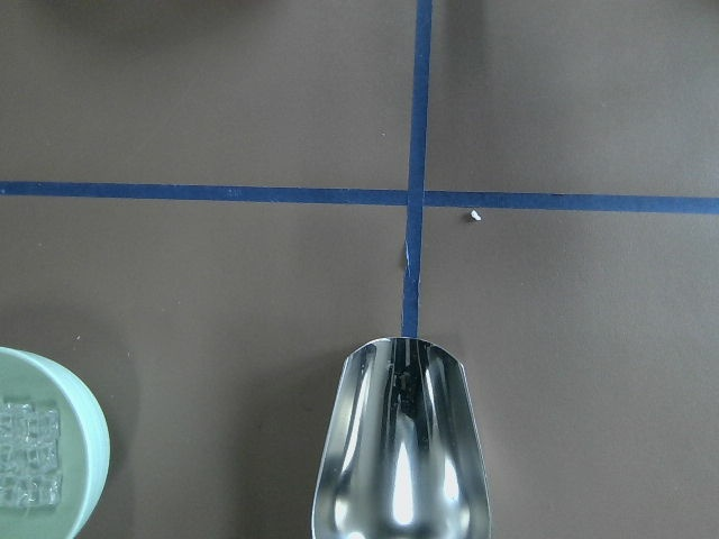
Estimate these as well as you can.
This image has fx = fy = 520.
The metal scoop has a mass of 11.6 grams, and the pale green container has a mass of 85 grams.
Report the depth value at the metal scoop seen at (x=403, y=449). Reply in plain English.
About 302 mm.

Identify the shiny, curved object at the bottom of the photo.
It is a metal scoop.

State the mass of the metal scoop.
The metal scoop has a mass of 11.6 grams.

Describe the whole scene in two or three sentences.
A shiny metal scoop points up from the bottom edge over a plain grey-brown surface marked with two crossing strips of blue tape. At the lower left, part of a pale green round container holding clear, chunky pieces is visible. A tiny white speck lies near where the strips cross.

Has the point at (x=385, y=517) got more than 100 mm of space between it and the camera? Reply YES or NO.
YES.

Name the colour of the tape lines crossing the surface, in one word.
Blue

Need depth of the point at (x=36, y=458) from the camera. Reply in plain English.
Around 341 mm.

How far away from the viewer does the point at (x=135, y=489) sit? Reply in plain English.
Looks like 342 mm.

